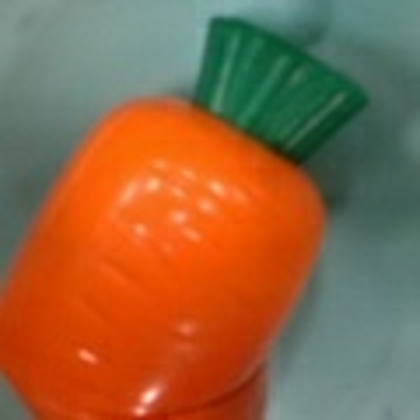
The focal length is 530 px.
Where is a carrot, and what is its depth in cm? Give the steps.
Pixel: (159, 278)
Endpoints: (54, 190), (305, 277)
Apparent size = √((305 − 54)² + (277 − 190)²) = 266 px
Physical size ≈ 3.2 cm
Distance = focal length × physical size / apparent size = 530 × 3.2 / 266 = 6.4 cm
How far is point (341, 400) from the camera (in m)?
0.101
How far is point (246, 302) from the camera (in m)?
0.062
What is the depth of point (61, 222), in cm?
6.1
